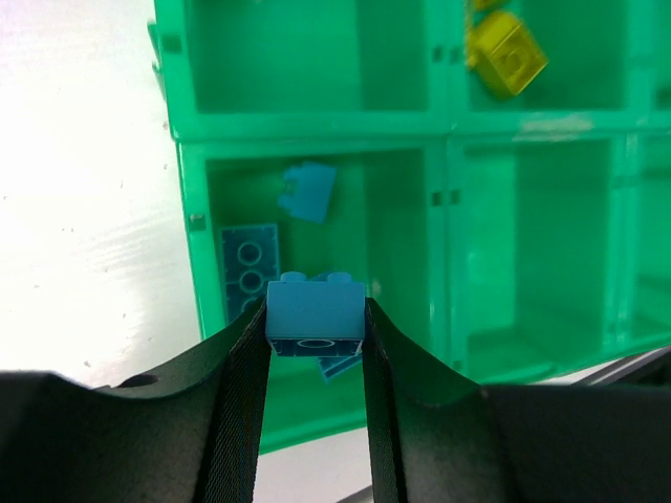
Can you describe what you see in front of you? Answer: I'm looking down at a group of green bins on a pale surface, with a blue toy brick held between my black gripper fingers. More blue bricks lie in the bin below it. There is something yellow in another bin at the top right.
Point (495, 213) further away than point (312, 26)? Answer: yep
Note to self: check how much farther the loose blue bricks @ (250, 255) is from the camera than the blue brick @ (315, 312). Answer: 9.9 cm
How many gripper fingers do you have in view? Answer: Two fingers.
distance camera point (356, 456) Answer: 29.9 cm
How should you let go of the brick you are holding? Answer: Lower it close to the bottom of the bin, clear of the walls, before opening the fingers gently.
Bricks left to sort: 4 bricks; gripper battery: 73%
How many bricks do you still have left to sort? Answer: I have 4 bricks left to sort.
